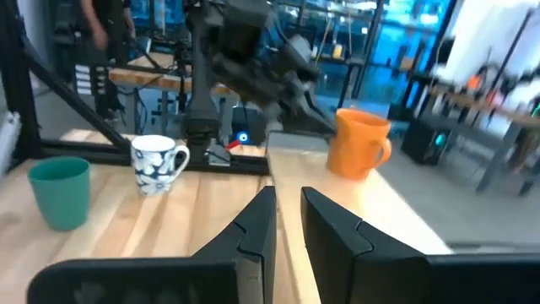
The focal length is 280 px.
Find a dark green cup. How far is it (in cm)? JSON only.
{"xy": [61, 186], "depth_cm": 39.5}
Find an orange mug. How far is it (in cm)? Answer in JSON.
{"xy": [359, 142], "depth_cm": 41.8}
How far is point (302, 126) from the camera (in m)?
0.394
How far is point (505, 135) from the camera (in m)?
2.713
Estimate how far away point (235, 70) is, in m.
0.393
